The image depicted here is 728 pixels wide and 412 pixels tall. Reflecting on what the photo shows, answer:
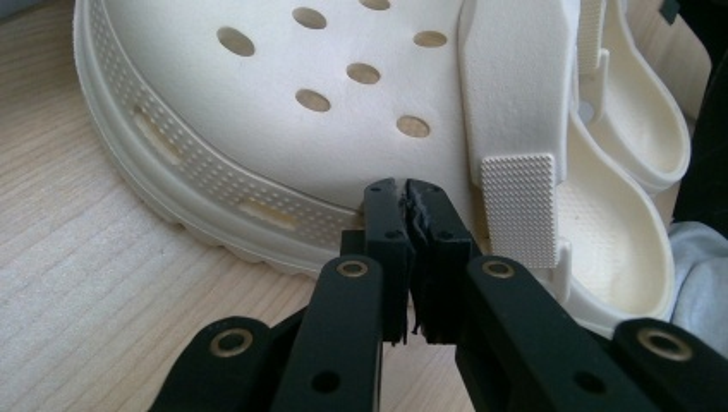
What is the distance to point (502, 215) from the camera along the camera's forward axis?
10.4cm

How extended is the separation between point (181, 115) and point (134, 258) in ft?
0.194

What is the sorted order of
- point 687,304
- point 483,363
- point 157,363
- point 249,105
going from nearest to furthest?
point 483,363 → point 249,105 → point 157,363 → point 687,304

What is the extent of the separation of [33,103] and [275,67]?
92 millimetres

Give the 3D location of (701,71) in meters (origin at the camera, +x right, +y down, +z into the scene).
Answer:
(0.351, -0.141, 0.386)

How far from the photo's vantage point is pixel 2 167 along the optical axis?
0.119m

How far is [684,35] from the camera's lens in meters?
0.392

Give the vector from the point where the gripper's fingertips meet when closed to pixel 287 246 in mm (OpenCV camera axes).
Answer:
(-35, 11, 10)

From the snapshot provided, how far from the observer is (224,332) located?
61 millimetres

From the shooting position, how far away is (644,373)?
5.3 cm

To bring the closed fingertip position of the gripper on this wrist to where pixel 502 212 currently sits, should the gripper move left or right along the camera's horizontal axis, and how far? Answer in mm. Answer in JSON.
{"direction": "right", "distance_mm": 28}

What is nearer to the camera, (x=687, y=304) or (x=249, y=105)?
(x=249, y=105)

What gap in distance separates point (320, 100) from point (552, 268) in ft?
0.272

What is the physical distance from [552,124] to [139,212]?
13.5 centimetres

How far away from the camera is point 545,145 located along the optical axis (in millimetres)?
96

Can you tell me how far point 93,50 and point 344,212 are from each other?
8.3 centimetres

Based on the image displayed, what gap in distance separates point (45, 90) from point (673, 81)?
469 mm

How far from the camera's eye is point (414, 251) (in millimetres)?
83

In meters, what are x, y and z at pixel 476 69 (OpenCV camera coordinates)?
(0.029, -0.035, 0.096)

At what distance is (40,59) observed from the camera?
0.433 feet

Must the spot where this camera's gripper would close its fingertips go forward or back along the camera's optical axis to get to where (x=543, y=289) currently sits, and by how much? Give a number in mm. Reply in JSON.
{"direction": "back", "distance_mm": 47}

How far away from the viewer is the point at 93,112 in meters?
0.110

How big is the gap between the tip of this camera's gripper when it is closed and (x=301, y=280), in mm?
56

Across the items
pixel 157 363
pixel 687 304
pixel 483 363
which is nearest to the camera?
pixel 483 363

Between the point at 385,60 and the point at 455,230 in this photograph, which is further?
the point at 385,60

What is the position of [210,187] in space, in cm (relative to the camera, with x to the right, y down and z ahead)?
(-4.4, -0.5, 10.6)

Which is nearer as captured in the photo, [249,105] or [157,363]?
[249,105]
